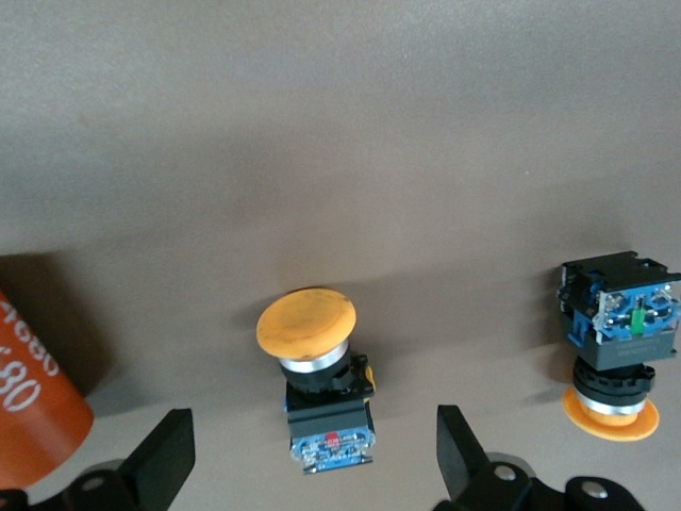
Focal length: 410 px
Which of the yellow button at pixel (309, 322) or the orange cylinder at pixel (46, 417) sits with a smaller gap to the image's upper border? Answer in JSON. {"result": "the yellow button"}
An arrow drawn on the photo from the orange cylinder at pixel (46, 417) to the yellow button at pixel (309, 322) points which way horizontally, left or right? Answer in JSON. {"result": "right"}
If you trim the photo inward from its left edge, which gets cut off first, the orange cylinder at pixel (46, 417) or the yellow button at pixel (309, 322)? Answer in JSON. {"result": "the orange cylinder"}
